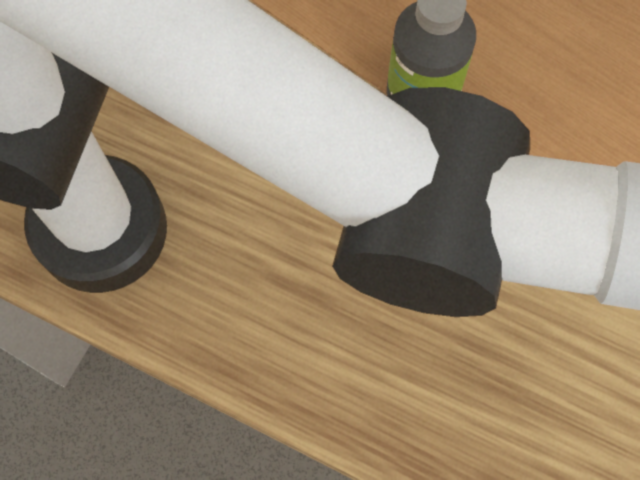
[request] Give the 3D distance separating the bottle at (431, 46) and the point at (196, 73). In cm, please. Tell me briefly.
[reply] ~28.6 centimeters
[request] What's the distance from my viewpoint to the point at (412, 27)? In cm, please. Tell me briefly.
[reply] Maybe 55.0 centimeters.
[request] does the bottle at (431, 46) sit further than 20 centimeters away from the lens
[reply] Yes.
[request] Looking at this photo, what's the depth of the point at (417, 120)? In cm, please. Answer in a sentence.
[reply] I'd say 34.4 centimeters.
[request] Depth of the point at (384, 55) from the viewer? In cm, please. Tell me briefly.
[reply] Roughly 64.7 centimeters.
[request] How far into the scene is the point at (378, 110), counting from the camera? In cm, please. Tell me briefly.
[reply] Roughly 32.6 centimeters.
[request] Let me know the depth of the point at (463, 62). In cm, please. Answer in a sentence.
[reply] I'd estimate 56.2 centimeters.
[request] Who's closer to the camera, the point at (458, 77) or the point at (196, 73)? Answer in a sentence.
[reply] It looks like the point at (196, 73) is nearer.
